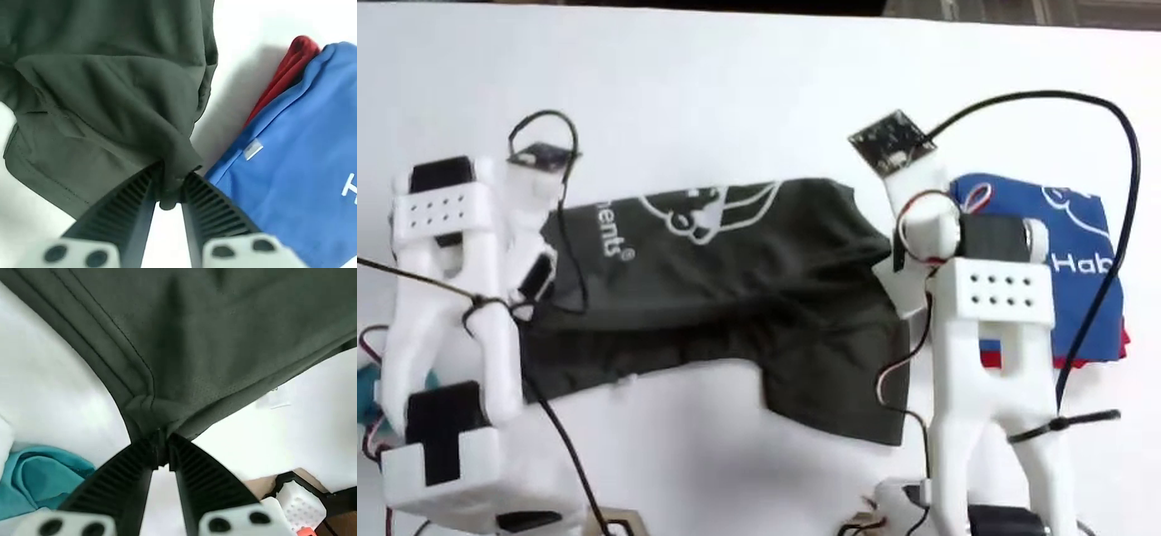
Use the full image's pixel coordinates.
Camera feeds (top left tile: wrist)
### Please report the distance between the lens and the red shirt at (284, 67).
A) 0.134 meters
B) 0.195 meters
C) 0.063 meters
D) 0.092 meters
B) 0.195 meters

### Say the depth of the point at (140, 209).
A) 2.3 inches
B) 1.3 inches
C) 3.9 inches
C) 3.9 inches

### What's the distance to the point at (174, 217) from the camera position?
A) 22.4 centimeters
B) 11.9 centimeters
A) 22.4 centimeters

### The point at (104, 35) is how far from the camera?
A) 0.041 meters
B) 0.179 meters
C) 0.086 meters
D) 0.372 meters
B) 0.179 meters

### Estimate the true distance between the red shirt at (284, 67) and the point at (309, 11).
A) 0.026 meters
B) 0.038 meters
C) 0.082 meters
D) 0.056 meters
D) 0.056 meters

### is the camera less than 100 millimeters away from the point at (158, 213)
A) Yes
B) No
B) No

